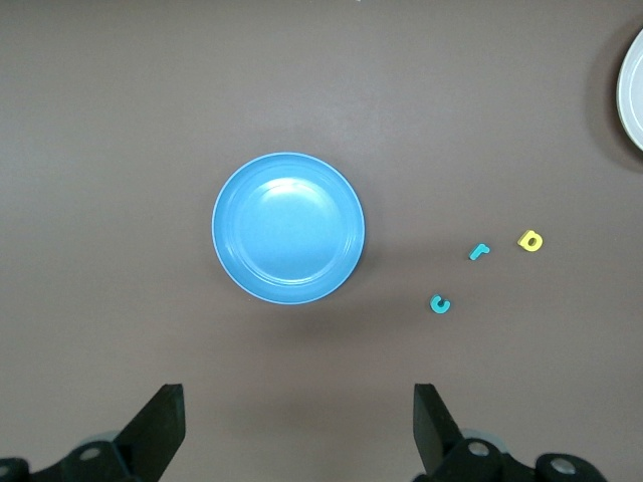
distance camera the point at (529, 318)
The point at (529, 318) has a depth from the camera of 52.6 centimetres.
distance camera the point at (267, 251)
The point at (267, 251) has a depth from the camera of 52.3 centimetres.
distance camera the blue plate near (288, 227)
The blue plate near (288, 227) has a depth from the camera of 51.8 centimetres.
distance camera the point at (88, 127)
The point at (88, 127) has a depth from the camera of 51.7 centimetres.
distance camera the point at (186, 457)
The point at (186, 457) has a depth from the camera of 58.7 centimetres.
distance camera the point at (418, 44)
The point at (418, 44) has a depth from the camera of 47.9 centimetres.
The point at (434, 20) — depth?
The distance from the camera to the point at (434, 20) is 47.4 centimetres.
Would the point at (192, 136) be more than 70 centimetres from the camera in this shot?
no
